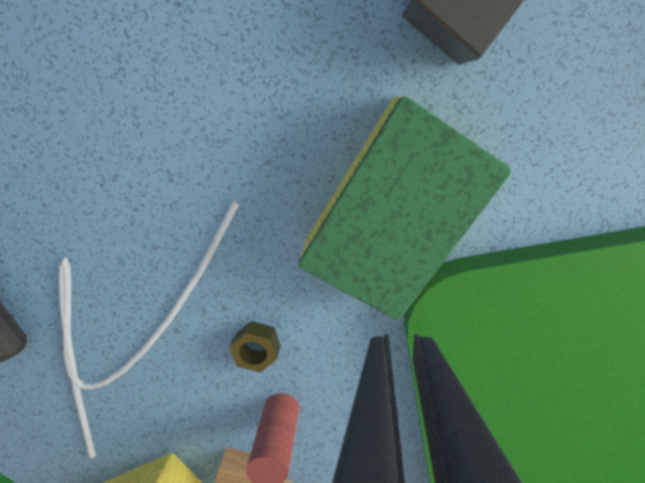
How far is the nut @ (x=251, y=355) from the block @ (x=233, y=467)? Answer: ~3.6 inches
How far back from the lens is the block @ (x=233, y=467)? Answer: ~10.5 inches
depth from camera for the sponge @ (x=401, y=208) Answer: ~6.6 inches
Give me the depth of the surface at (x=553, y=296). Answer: ~8.4 inches
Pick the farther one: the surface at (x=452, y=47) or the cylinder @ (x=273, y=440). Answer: the cylinder @ (x=273, y=440)
